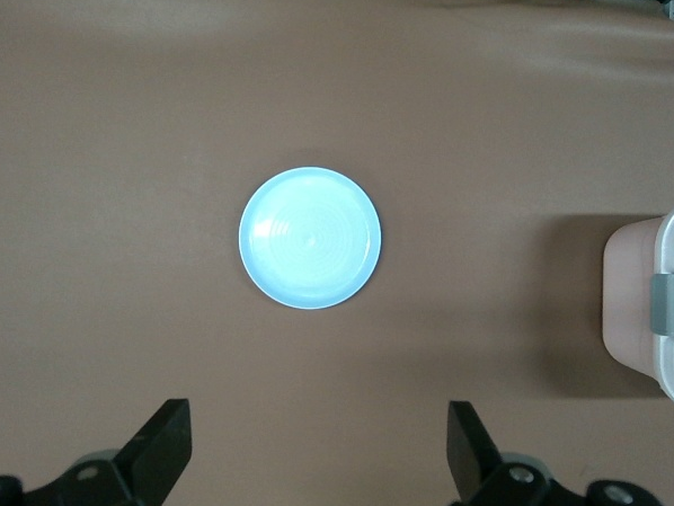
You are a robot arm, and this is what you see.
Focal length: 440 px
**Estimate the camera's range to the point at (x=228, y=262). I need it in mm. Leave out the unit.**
586

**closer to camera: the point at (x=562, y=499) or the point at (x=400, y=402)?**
point at (x=562, y=499)

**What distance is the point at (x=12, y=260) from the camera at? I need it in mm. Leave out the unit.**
578

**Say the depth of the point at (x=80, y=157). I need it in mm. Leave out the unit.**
583

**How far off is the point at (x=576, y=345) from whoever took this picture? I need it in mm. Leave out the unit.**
597

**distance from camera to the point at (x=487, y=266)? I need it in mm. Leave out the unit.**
596

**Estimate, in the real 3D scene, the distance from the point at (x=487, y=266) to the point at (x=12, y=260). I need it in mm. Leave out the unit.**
633

